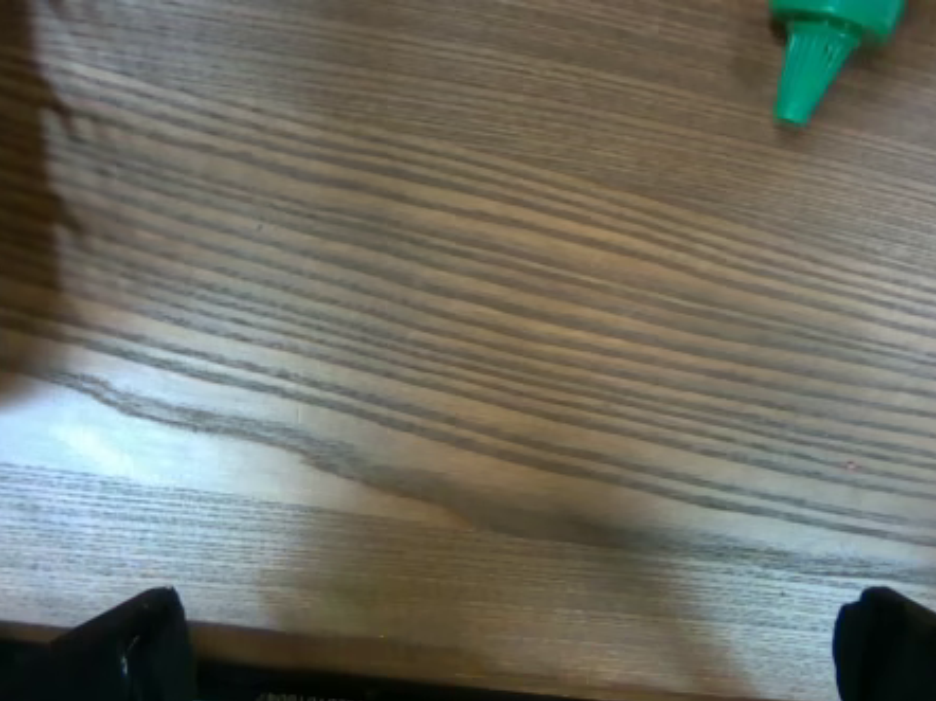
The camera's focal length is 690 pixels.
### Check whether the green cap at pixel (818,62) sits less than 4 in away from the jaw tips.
no

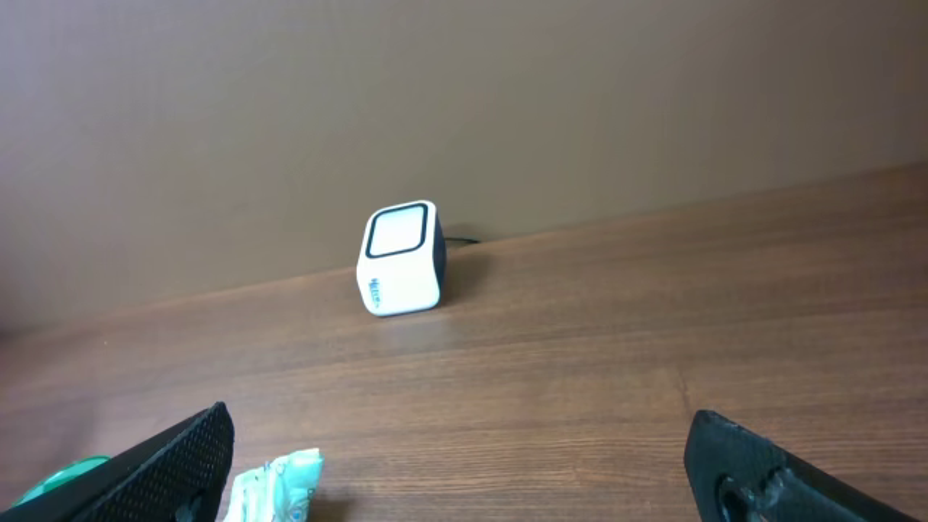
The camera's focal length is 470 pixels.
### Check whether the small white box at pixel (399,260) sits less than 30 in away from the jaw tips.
yes

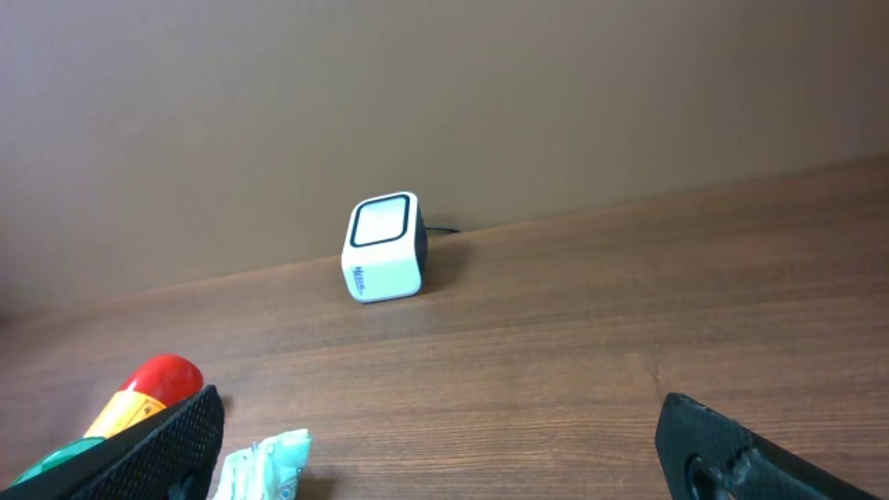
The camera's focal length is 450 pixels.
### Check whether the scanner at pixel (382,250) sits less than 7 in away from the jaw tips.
no

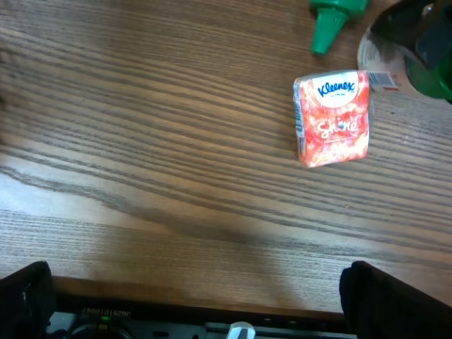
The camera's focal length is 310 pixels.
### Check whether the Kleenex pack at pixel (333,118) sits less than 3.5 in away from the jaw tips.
no

